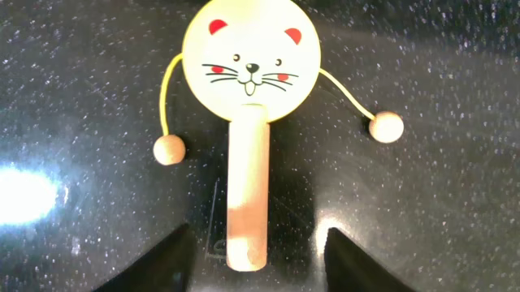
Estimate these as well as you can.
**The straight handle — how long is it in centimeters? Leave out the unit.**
5.5

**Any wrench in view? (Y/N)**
N.

